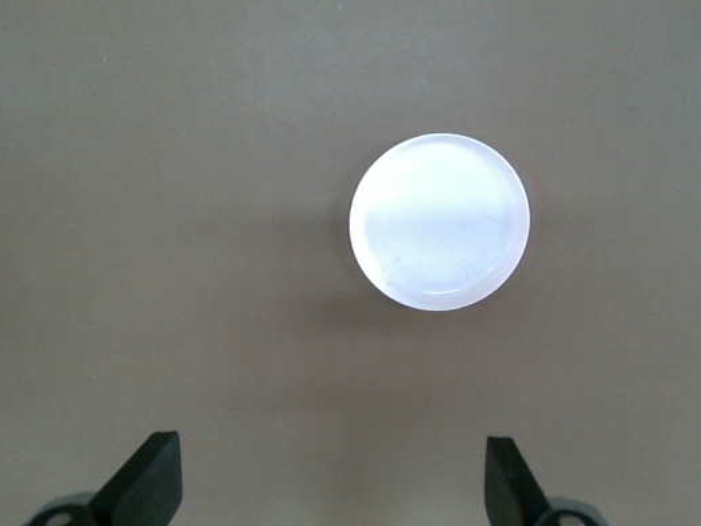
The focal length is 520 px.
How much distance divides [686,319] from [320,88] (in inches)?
18.53

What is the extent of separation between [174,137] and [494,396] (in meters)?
0.450

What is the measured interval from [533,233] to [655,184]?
0.444ft

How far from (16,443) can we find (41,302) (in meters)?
0.188

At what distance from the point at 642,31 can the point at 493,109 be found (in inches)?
6.33

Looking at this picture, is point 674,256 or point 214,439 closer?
point 674,256

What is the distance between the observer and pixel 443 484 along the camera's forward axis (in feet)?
2.059

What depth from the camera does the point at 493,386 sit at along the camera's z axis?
59.2 cm

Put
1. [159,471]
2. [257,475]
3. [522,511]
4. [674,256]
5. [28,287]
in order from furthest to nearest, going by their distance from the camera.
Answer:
[257,475]
[28,287]
[674,256]
[159,471]
[522,511]

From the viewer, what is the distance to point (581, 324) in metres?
0.569

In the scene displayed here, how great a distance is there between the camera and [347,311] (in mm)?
578

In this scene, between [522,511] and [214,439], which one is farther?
[214,439]

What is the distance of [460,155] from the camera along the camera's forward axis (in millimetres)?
523

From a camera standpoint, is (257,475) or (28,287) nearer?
(28,287)

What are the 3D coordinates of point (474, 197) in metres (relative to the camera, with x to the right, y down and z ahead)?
(0.129, -0.069, 0.536)

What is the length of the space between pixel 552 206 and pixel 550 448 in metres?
0.290

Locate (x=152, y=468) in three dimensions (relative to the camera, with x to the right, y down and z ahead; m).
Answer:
(-0.049, 0.051, 0.131)

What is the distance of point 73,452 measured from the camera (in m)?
0.639

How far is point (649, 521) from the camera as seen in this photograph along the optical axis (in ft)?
2.059

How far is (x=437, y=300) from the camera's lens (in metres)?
0.558

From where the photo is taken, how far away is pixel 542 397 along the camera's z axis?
0.593m

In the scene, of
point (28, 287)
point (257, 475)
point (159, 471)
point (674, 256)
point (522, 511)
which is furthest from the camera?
point (257, 475)

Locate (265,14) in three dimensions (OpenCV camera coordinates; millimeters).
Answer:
(-82, -242, 505)
